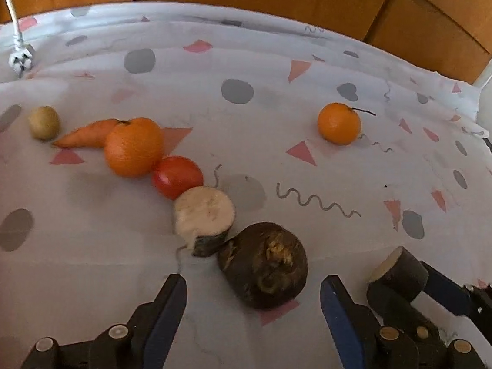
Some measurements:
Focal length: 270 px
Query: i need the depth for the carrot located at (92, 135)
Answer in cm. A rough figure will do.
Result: Approximately 15 cm.
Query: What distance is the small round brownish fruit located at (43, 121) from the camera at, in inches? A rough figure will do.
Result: Roughly 6 in.
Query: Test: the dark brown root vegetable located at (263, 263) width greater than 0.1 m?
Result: no
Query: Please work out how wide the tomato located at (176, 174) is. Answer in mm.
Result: Roughly 27 mm.
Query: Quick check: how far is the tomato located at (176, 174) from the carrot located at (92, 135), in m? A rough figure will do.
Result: That's roughly 0.07 m.
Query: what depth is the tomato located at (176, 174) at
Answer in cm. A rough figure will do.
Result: Depth: 15 cm.
